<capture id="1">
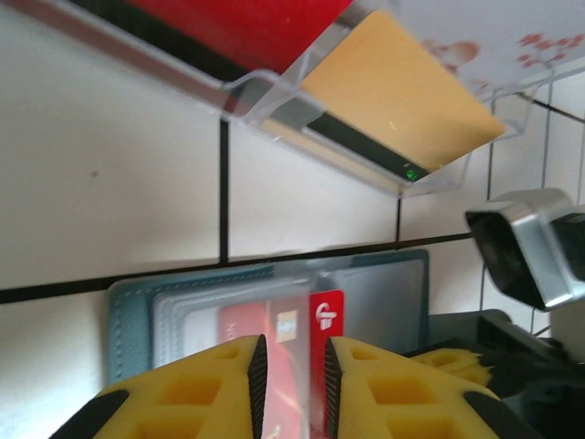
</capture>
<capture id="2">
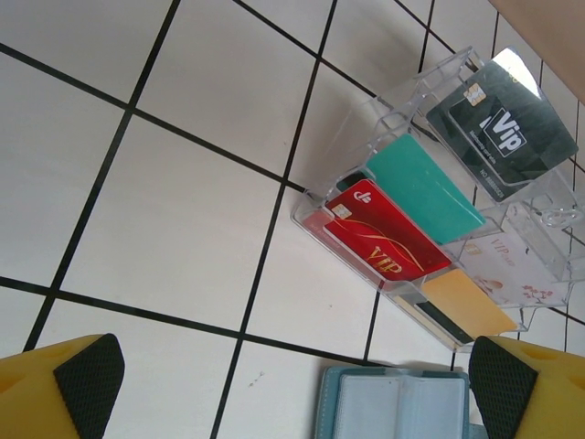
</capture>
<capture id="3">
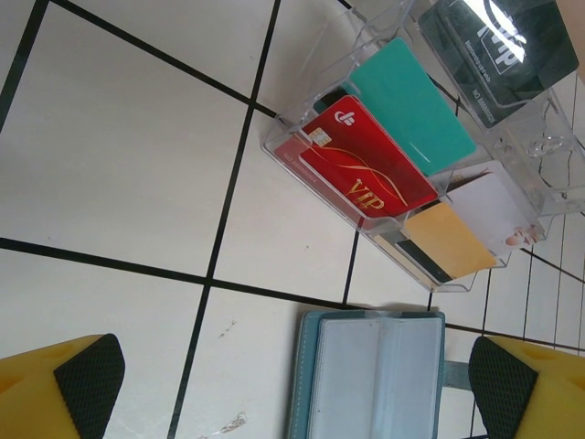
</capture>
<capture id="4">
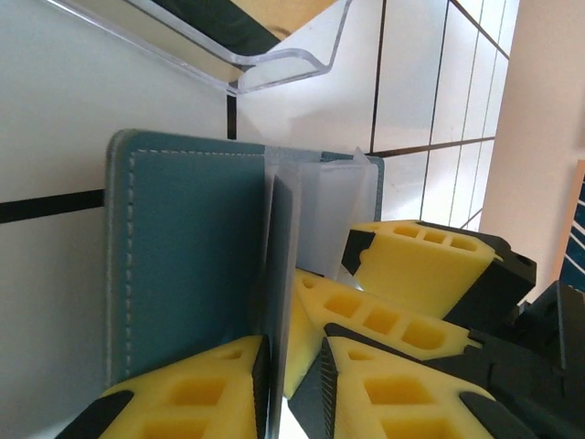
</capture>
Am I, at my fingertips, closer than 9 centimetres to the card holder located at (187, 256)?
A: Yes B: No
A
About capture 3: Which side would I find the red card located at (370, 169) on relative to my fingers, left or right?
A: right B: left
A
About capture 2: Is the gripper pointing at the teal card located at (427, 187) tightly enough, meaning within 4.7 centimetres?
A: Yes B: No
B
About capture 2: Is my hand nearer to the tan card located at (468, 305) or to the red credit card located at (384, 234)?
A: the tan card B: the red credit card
B
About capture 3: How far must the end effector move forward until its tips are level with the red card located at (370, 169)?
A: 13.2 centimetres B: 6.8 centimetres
A
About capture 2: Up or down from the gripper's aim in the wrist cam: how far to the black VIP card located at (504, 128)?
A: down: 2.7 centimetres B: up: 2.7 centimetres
B
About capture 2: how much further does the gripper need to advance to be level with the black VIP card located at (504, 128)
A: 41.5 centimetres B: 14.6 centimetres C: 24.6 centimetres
B
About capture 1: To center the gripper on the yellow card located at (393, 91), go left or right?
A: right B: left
A
